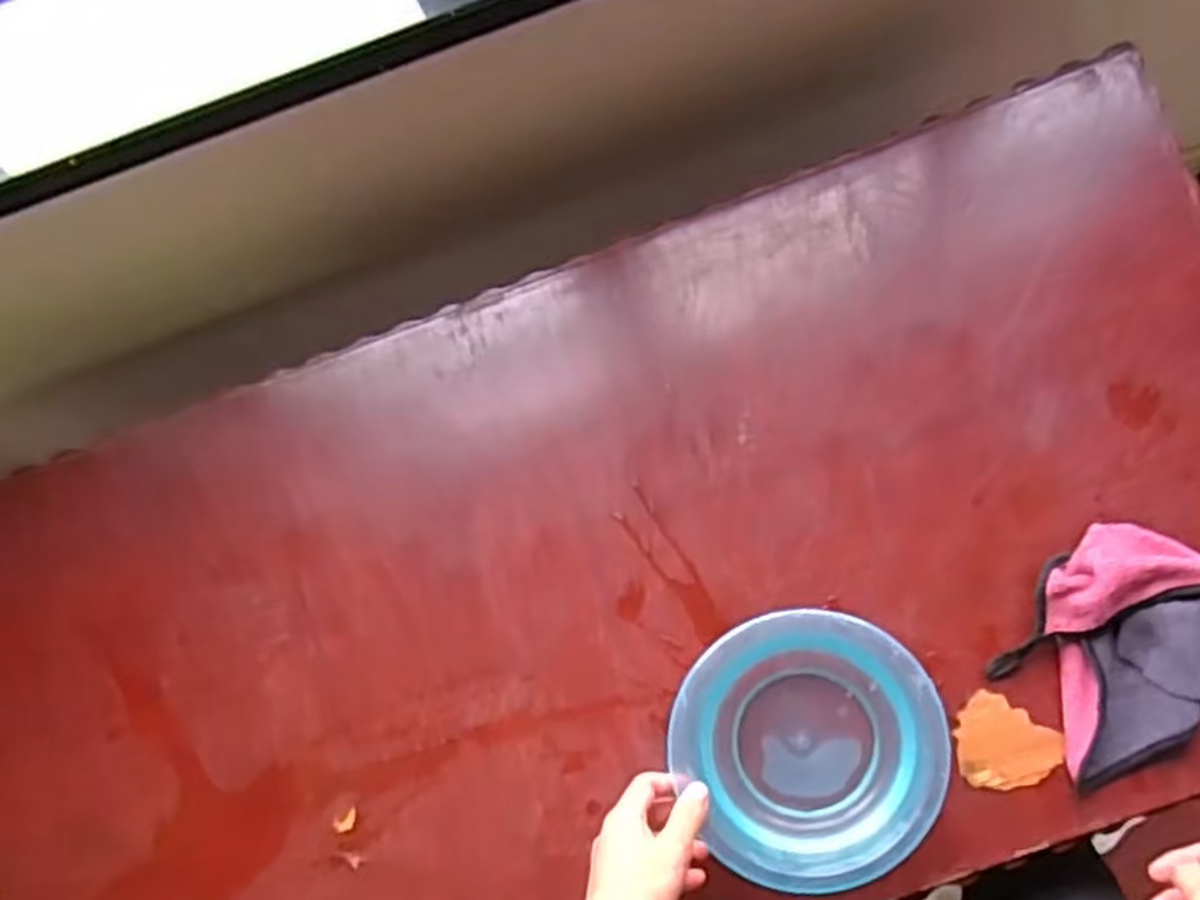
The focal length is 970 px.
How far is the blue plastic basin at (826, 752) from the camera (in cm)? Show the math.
Opposite edges: (808, 608), (808, 896)
Physical size ≈ 22.0 cm
Size in the image = 896 - 608 = 288 px
Depth = focal length × physical size / size in the image = 970 × 22.0 / 288 = 74.1 cm
